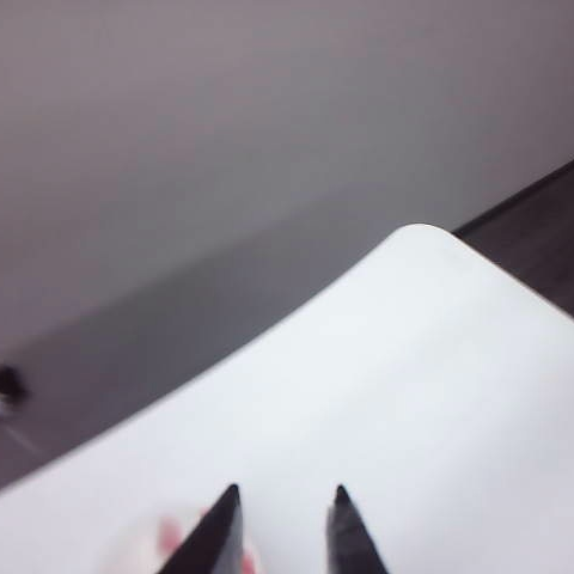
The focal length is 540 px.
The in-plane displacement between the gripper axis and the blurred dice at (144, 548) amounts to 13.6 cm to the left and 28.3 cm down.
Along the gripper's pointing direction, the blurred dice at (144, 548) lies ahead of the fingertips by 19.3 cm.
